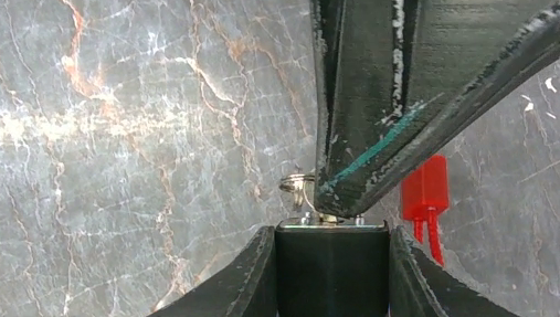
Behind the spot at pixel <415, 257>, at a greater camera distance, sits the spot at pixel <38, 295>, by 14.7 centimetres.
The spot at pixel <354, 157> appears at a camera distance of 13.0 centimetres.
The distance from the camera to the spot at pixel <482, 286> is 28.1 centimetres.
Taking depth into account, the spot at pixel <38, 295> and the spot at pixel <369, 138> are 20.9 centimetres apart.
